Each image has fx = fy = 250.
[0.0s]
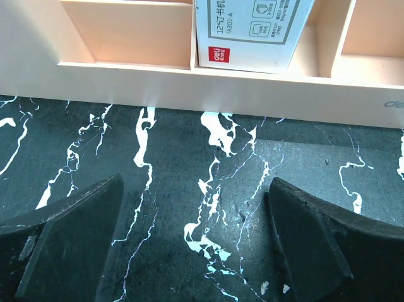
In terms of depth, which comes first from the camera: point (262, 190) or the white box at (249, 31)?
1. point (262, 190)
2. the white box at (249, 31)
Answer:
2
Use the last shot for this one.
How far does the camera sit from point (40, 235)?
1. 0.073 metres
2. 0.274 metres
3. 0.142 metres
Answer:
1
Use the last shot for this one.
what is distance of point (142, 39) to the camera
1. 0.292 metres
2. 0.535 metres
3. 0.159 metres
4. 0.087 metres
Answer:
3
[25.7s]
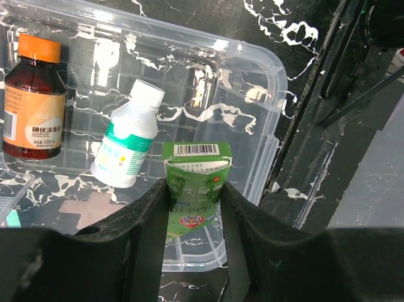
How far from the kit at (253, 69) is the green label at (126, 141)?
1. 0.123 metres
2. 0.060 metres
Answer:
1
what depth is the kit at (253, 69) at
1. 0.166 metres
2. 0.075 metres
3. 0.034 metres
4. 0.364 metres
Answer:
1
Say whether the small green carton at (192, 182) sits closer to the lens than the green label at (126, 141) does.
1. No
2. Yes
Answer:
2
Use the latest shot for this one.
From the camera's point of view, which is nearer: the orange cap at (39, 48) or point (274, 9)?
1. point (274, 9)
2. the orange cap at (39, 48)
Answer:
2
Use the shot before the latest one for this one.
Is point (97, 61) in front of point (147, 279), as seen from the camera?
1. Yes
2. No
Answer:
2
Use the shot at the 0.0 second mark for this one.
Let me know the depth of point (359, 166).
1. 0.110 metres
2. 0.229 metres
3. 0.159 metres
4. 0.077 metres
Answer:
3
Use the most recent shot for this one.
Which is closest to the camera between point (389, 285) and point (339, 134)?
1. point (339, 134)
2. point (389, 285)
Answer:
2
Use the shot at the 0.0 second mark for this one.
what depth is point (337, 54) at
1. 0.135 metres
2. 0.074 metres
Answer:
1
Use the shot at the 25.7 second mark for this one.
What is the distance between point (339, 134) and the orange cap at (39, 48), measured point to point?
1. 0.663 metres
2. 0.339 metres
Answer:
2
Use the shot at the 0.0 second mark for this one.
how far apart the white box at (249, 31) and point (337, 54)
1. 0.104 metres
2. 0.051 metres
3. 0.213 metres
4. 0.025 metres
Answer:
2
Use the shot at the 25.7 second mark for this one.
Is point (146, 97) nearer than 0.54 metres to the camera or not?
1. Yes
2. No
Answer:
1
